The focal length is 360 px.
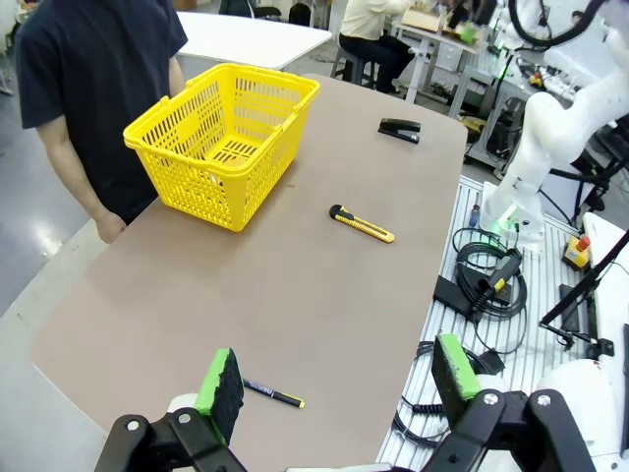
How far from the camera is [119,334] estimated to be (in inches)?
20.26

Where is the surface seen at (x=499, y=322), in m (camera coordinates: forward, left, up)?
(0.768, -0.453, -0.201)

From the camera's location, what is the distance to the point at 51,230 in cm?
176.9

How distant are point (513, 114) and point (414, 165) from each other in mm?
2317

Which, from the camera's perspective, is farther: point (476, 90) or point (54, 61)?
point (476, 90)

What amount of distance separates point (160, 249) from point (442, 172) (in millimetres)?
698

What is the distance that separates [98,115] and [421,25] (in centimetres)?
195.0

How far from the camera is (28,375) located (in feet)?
3.803

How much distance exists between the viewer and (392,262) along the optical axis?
0.670 metres

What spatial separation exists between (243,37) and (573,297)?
1574 mm

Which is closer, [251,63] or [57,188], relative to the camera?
[251,63]

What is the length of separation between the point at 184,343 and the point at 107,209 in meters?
0.507

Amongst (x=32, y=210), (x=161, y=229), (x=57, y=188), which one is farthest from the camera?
(x=57, y=188)

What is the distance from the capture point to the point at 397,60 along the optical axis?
2.360 meters

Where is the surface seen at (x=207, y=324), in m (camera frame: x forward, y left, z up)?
(0.550, 0.172, -0.139)

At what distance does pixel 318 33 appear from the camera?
5.009 feet

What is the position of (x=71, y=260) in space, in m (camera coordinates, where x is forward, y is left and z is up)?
(1.607, 1.308, -0.113)

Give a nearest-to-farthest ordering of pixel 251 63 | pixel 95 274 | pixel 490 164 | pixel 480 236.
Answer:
pixel 95 274 < pixel 480 236 < pixel 251 63 < pixel 490 164

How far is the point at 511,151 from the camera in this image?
2.342 m

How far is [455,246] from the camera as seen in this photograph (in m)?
0.915

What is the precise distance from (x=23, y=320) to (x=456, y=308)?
1901 millimetres

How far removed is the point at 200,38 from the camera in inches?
54.79

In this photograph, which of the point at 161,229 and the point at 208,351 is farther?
the point at 161,229
